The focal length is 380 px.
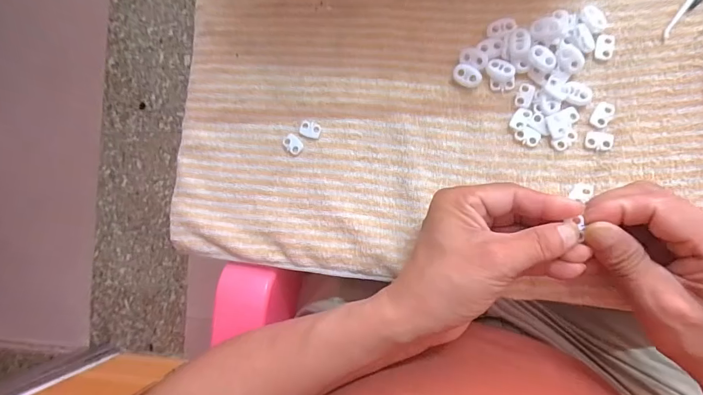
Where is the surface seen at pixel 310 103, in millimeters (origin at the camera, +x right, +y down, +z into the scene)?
(-35, -80, 327)

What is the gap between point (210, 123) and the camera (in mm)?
345

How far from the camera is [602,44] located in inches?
11.45

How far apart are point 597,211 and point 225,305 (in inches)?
11.68

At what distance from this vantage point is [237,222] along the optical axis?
1.088 feet

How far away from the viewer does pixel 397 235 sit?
31.0 cm

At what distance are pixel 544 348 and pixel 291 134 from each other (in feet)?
0.853

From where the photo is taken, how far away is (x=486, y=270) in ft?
0.725

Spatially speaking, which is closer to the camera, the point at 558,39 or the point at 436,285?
the point at 436,285

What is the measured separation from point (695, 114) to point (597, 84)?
2.75 inches

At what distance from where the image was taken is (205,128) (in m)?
0.345

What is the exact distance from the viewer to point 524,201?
0.246 m

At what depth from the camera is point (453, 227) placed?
0.241 meters

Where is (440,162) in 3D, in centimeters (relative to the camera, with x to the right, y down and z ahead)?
(7.2, -2.8, 30.9)

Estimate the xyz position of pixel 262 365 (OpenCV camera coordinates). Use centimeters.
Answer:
(-6.1, 11.5, 26.2)

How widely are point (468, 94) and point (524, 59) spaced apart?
0.154 feet

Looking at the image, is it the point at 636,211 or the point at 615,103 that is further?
the point at 615,103

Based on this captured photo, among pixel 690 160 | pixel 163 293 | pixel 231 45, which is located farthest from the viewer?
pixel 163 293

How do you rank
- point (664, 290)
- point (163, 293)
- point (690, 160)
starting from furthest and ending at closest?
point (163, 293) → point (690, 160) → point (664, 290)

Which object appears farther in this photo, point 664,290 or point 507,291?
point 507,291

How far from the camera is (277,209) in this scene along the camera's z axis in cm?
32.8

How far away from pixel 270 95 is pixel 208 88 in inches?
2.40

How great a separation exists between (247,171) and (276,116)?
0.178 ft
